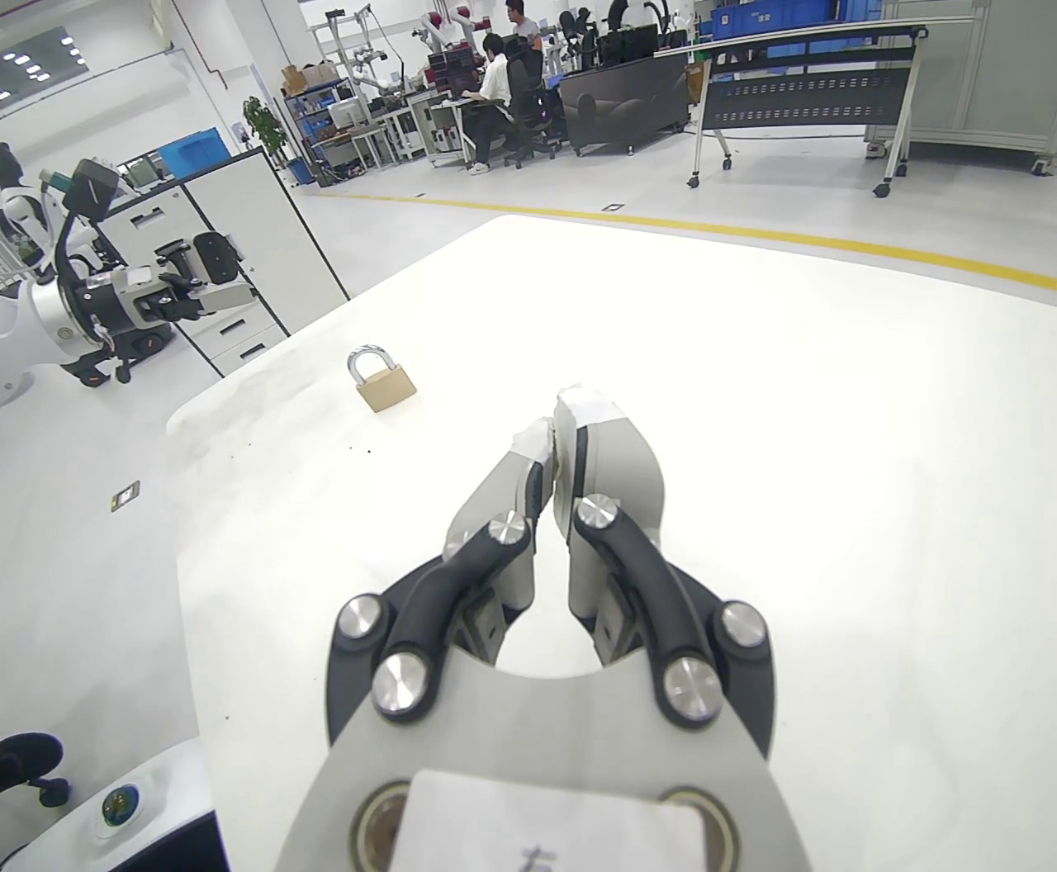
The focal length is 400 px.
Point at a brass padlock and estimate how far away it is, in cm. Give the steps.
Location: (391, 386)
Edges: (356, 389), (395, 364)
Apparent size = √((395 − 356)² + (389 − 364)²) = 46 px
Actual size ≈ 4.4 cm
Distance = focal length × actual size ÷ apparent size = 400 × 4.4 ÷ 46 = 38.3 cm
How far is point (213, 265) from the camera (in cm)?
40.9
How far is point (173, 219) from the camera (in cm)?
185.6
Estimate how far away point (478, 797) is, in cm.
4.6
